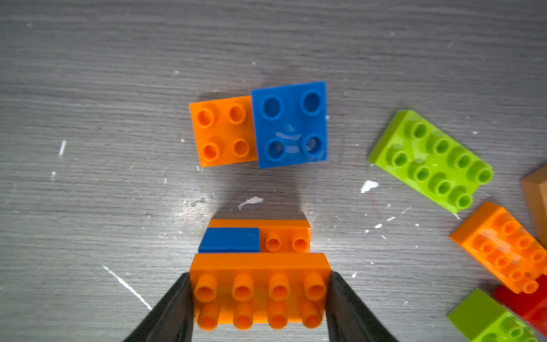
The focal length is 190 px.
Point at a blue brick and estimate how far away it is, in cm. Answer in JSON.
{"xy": [289, 108], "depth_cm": 7.7}
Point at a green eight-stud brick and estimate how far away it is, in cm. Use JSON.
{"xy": [416, 153], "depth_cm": 10.3}
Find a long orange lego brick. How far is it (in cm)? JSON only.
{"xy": [248, 287], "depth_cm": 8.0}
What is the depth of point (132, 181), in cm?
11.3
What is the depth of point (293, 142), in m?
0.080
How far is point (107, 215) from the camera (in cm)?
11.8
